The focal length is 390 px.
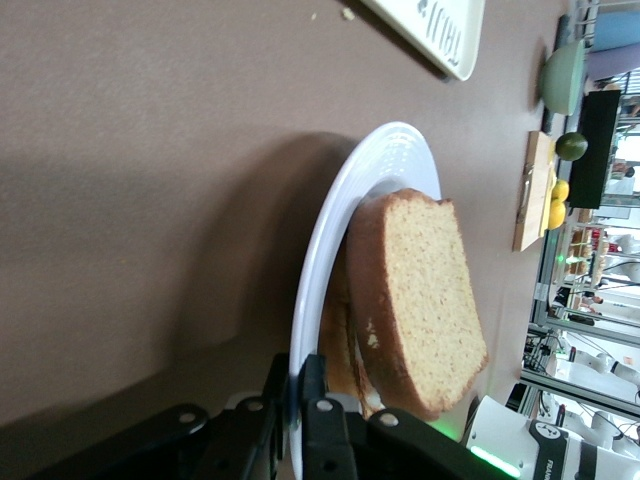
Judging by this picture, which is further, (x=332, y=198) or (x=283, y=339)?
(x=283, y=339)

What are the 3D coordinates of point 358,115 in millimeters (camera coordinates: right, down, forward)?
(22, -80, 239)

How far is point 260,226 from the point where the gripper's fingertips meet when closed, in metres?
0.076

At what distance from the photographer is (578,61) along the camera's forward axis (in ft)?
2.314

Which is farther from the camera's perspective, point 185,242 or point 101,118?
point 185,242

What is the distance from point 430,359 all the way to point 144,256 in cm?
12.5

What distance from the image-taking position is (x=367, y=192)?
178mm

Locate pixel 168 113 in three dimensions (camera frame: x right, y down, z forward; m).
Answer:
(-0.055, -0.047, 0.138)

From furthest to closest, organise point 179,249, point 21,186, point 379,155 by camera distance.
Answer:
point 379,155
point 179,249
point 21,186

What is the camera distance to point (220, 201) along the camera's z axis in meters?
0.163

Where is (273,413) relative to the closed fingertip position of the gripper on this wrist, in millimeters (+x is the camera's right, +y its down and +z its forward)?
(-5, -10, -44)

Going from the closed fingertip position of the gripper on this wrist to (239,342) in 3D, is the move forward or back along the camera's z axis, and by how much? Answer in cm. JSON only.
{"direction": "forward", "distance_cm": 2.0}

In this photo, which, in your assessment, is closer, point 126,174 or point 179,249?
point 126,174

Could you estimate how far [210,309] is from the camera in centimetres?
16.7

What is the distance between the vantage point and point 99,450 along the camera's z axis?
0.098 meters

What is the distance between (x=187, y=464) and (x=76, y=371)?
5.0cm

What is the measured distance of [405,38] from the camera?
0.864 ft

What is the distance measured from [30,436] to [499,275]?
0.709 meters

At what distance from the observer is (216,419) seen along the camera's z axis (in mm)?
122

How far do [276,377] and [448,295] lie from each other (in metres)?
0.104

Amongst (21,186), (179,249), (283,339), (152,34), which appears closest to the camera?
(21,186)

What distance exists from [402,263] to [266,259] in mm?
66

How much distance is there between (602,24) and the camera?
2.901 ft

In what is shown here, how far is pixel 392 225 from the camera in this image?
16.6 centimetres

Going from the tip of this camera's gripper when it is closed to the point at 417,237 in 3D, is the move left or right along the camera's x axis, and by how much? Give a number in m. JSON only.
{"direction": "right", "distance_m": 0.055}

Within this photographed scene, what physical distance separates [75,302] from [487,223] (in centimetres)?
54.1

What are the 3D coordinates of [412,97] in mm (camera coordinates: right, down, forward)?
(69, -113, 298)
